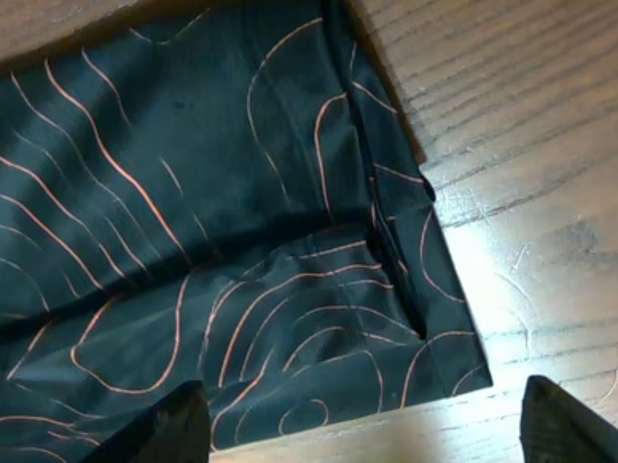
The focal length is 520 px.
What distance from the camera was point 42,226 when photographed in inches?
7.30

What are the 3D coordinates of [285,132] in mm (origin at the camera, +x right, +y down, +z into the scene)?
(-6, -29, 156)

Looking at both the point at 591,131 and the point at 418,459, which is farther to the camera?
the point at 418,459

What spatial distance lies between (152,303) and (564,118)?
15.2 centimetres

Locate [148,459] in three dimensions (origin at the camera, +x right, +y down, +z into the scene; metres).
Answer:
(-0.022, 0.032, 0.076)

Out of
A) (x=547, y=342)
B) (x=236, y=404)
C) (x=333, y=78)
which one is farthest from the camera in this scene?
(x=236, y=404)

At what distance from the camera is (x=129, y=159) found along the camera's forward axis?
16.7 centimetres

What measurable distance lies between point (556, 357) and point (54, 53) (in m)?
0.209

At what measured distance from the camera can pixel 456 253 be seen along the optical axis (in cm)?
18.1

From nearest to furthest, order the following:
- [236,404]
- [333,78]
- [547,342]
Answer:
[333,78], [547,342], [236,404]

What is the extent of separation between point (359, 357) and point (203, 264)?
7.1 cm

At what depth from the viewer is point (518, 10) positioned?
0.447ft

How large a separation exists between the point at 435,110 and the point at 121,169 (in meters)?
0.100

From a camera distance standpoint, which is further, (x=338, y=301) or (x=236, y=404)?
(x=236, y=404)

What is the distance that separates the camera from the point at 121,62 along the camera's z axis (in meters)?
0.149

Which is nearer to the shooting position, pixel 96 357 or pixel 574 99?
pixel 574 99

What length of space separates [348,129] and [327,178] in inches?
0.72

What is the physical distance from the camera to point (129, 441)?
0.076 meters

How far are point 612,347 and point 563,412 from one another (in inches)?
6.16

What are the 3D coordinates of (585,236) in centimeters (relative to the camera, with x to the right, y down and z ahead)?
(9.7, 0.2, 17.3)

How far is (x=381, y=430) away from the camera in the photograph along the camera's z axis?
23.5 cm

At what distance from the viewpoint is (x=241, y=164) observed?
166 mm

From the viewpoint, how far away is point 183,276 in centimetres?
18.8
